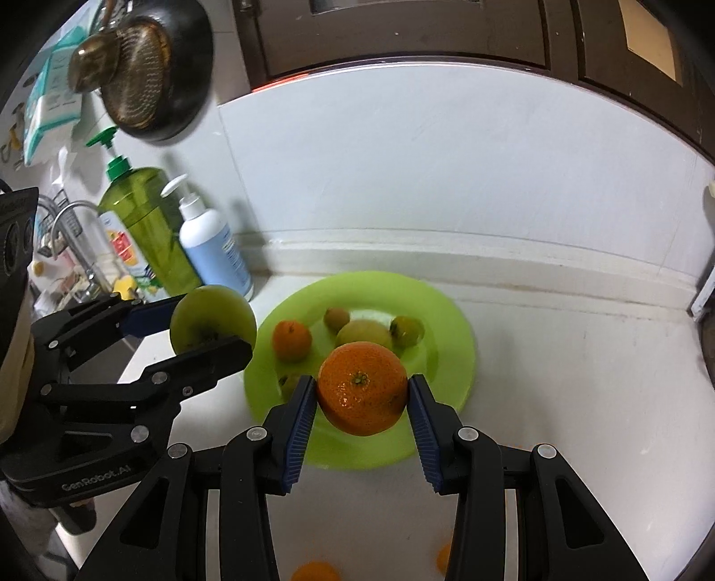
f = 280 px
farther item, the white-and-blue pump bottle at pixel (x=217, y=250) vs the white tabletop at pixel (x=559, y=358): The white-and-blue pump bottle
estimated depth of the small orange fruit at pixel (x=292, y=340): 24.9 centimetres
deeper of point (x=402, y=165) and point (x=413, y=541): Point (x=402, y=165)
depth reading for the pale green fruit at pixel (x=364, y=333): 22.7 centimetres
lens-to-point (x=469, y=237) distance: 28.8 centimetres
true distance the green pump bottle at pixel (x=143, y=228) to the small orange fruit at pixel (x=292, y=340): 22.4 centimetres
